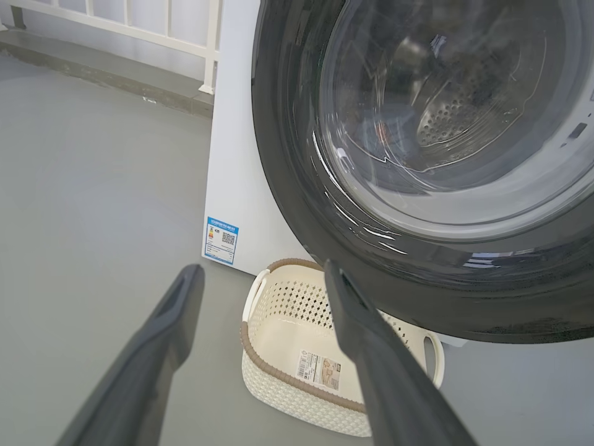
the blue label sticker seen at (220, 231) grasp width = 2.5 inches.
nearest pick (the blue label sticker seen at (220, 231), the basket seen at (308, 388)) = The basket.
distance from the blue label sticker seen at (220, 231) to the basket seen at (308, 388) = 12.7 inches.
